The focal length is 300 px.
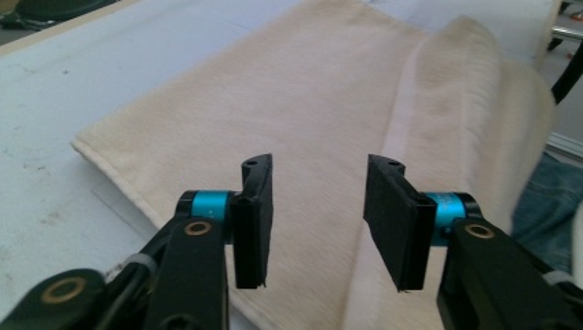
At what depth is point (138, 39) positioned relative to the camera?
0.370 meters

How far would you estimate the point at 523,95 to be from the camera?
0.289 meters

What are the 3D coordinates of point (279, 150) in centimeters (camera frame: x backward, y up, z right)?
(-24.6, 1.2, -1.0)

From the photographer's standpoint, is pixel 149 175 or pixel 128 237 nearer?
pixel 128 237

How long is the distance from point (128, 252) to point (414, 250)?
180mm

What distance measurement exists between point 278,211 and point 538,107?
27.5 cm

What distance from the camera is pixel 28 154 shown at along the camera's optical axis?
24.5cm

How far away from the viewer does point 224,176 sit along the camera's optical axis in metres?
0.229

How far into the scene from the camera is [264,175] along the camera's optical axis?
9.2 cm

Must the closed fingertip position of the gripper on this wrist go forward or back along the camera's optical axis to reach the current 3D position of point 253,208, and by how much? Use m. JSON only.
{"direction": "back", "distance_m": 0.038}

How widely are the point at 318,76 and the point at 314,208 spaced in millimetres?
163

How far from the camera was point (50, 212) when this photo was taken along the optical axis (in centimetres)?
20.9

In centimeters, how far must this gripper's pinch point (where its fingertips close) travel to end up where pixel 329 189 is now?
11.0

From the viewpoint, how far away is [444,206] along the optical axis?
0.077 m

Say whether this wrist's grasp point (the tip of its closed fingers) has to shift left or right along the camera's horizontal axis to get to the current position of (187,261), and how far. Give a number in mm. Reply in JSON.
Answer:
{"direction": "left", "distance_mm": 30}

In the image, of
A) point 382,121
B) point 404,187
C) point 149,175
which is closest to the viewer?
point 404,187

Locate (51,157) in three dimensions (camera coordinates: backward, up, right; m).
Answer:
(-0.242, 0.006, -0.197)

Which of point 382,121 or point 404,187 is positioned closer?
point 404,187

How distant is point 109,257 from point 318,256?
0.433ft

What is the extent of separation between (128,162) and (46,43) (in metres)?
0.265

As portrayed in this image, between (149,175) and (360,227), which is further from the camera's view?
(149,175)

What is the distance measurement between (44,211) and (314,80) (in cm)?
25.3

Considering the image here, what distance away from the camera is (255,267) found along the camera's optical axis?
0.079 m

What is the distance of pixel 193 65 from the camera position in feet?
1.072

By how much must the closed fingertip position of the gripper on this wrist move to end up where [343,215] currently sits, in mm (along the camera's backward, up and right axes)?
(-94, -27, 26)

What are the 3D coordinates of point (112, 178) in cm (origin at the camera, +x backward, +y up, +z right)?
(-21.8, -0.9, -13.2)

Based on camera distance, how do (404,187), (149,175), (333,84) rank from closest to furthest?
1. (404,187)
2. (149,175)
3. (333,84)
